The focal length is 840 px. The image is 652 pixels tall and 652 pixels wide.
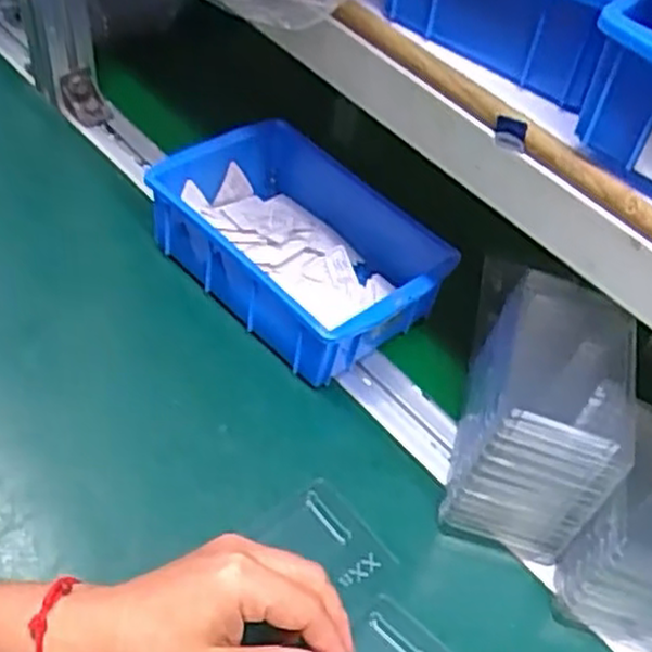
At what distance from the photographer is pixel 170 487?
0.521 m

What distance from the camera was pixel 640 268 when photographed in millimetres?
396

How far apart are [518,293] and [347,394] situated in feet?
0.444

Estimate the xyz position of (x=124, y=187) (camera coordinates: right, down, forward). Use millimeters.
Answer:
(-166, -114, 694)

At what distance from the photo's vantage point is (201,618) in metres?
0.368

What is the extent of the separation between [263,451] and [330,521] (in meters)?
0.065

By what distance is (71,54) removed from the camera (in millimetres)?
755

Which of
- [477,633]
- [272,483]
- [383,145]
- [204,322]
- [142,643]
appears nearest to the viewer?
[142,643]

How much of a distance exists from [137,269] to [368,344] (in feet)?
0.607

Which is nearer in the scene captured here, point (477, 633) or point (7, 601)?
point (7, 601)

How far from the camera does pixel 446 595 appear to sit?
1.579 feet

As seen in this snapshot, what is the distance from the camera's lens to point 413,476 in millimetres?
535

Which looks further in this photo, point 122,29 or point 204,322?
point 122,29

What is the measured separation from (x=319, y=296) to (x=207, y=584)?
11.29 inches

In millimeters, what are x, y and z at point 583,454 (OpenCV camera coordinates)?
(136, 68, 442)

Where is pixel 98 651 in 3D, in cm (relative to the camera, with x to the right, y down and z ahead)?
(-10.2, 14.5, 37.0)

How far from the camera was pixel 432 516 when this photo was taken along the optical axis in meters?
0.514

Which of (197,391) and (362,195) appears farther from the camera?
(362,195)

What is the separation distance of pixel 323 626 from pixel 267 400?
19.5 cm

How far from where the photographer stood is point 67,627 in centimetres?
37.7

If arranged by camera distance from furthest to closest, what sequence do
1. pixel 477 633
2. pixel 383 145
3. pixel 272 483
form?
pixel 383 145, pixel 272 483, pixel 477 633

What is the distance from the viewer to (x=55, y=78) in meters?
0.755

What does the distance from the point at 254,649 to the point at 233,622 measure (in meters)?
0.024
